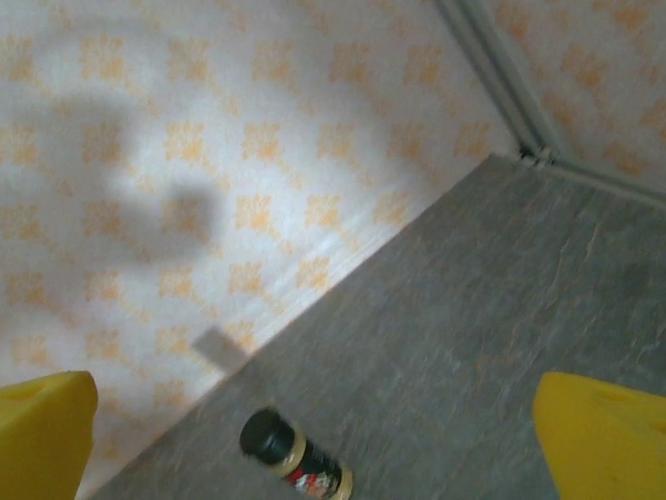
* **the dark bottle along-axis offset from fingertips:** 15.8cm.
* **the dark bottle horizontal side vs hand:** Left.
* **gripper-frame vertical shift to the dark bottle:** Down by 23.5cm.
